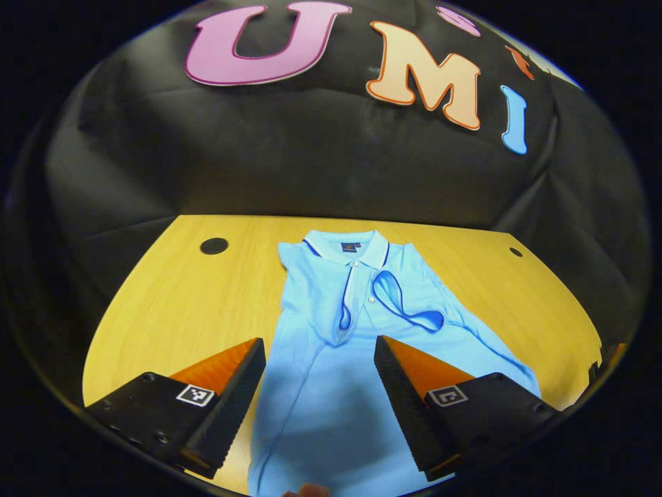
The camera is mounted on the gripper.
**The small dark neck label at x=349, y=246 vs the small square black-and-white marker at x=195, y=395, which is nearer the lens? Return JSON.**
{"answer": "small square black-and-white marker"}

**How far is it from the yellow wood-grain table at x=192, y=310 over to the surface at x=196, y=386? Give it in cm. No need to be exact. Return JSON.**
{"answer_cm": 23}

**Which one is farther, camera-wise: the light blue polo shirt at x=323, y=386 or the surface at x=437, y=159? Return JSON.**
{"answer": "surface at x=437, y=159"}

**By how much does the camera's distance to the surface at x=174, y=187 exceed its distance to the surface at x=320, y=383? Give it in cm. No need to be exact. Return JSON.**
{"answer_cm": 18}

